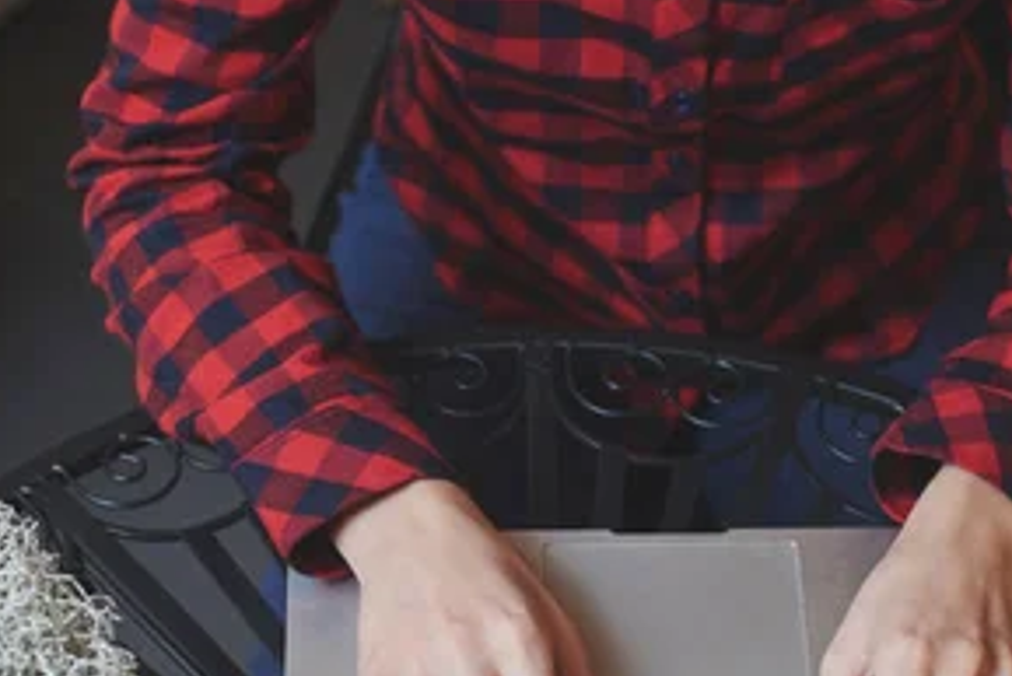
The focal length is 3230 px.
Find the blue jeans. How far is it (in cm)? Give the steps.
Position in the image: (793, 499)
Endpoints: (337, 267), (912, 387)
Apparent size = √((912 - 337)² + (387 - 267)²) = 587 px
Actual size ≈ 27.5 cm
Distance from the camera = focal length · actual size / apparent size = 3230 · 27.5 / 587 = 151.3 cm
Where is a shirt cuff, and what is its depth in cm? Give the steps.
Position in the image: (330, 474)
Endpoints: (260, 520), (414, 422)
Apparent size = √((414 - 260)² + (520 - 422)²) = 183 px
Actual size ≈ 7.2 cm
Distance from the camera = focal length · actual size / apparent size = 3230 · 7.2 / 183 = 127.1 cm
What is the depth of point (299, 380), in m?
1.302
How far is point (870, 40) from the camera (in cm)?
134.4
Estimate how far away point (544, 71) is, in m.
1.362
